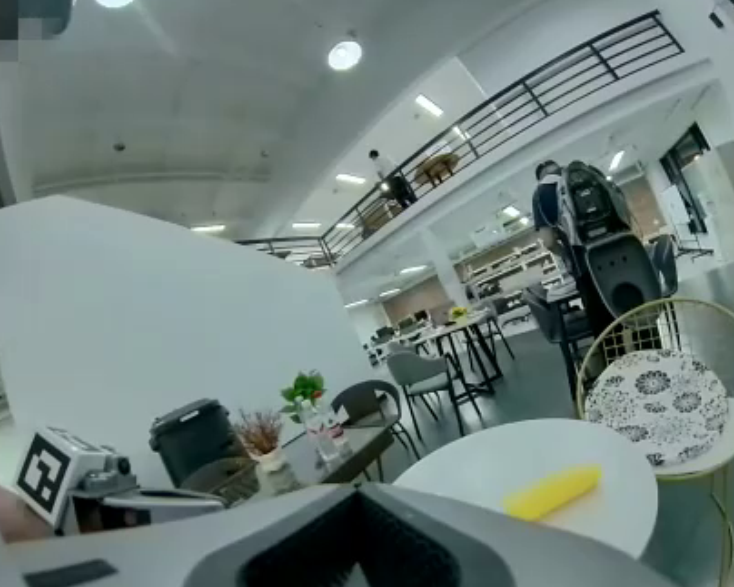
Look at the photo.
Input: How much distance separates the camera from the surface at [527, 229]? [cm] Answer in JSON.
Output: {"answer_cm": 424.7}
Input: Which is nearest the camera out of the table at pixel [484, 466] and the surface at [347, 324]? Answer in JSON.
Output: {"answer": "table at pixel [484, 466]"}
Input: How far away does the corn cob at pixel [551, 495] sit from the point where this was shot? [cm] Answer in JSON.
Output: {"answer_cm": 27.5}
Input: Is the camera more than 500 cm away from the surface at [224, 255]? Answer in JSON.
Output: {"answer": false}
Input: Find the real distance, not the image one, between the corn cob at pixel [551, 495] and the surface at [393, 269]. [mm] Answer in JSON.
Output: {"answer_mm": 5299}
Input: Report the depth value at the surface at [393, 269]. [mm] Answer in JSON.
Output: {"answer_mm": 5515}
